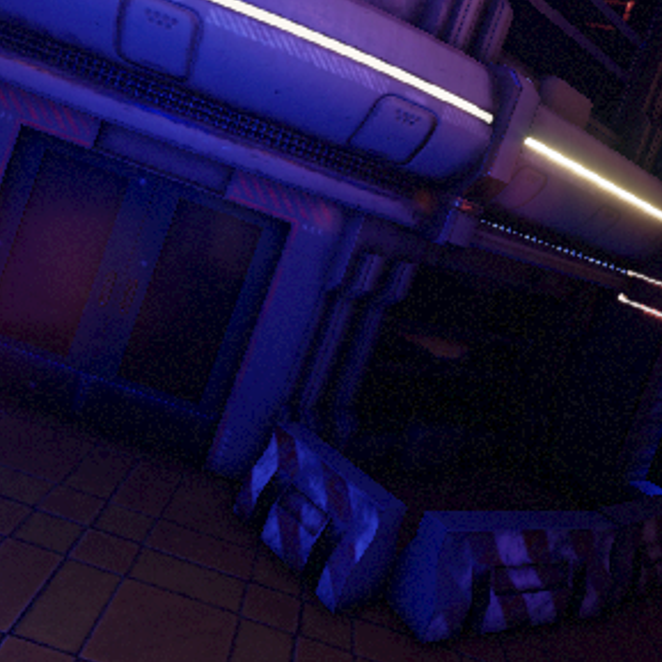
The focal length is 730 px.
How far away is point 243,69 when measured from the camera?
18.2 feet

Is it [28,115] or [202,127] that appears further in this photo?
[28,115]

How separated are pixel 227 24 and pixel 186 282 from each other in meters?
2.89

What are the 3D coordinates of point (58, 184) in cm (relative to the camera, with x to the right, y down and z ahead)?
(-270, -151, 738)

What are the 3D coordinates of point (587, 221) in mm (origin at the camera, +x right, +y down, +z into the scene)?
(3102, -1352, 8538)

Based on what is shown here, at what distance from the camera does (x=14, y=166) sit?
7.32 meters

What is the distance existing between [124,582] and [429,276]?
4.77 metres

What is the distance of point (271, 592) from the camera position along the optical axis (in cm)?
625

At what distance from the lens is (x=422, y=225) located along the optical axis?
6.94m

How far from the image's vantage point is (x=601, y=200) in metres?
8.36

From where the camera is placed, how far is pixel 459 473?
33.5ft

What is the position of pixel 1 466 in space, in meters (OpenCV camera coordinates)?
(-2.72, 1.05, 6.61)

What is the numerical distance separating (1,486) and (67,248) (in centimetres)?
236

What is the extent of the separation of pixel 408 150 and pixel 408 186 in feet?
1.92

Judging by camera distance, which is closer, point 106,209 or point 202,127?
point 202,127

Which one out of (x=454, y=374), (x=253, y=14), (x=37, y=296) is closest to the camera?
(x=253, y=14)

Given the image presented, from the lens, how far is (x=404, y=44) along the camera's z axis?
5.81 metres

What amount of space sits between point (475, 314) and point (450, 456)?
190 cm

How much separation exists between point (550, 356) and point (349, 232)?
16.9 ft

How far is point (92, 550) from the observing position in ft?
19.6

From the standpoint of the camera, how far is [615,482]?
10727 millimetres

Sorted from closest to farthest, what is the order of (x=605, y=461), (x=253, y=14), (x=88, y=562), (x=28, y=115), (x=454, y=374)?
1. (x=253, y=14)
2. (x=88, y=562)
3. (x=28, y=115)
4. (x=454, y=374)
5. (x=605, y=461)

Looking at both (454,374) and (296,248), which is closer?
(296,248)
